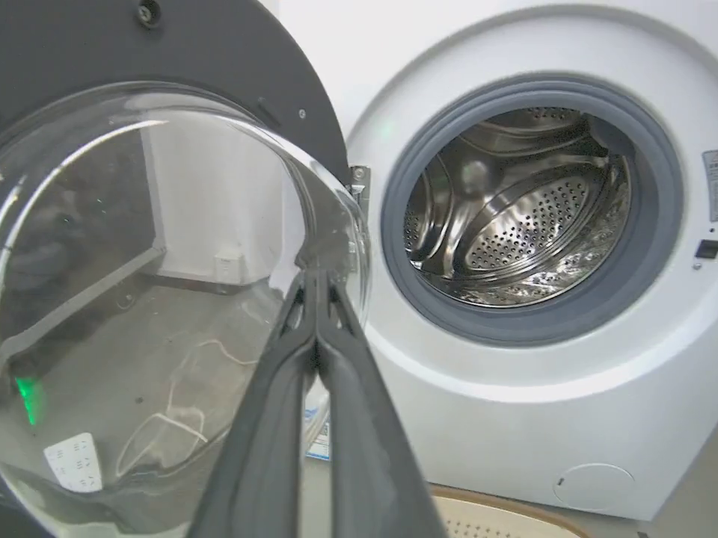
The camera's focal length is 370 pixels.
Compared with the surface at x=386, y=150, is the surface at x=296, y=60 farther from the camera? Answer in JSON.
Answer:
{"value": false}
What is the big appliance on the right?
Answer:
a white washing machine
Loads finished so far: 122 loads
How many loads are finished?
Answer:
122 loads are finished so far.
Under 100 cm from the camera, the drum at pixel x=523, y=217? Answer in JSON.
Answer:
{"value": true}
The surface at x=461, y=385 is less than 100 cm from camera, true? Answer in JSON.
Answer:
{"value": true}
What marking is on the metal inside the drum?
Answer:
It is dotted with many small round holes.
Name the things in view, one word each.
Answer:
Washer, door, drum, gripper, cable, basket
What depth does the camera see the surface at x=552, y=134 at, in cm? Answer in JSON.
Answer:
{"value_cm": 71.8}
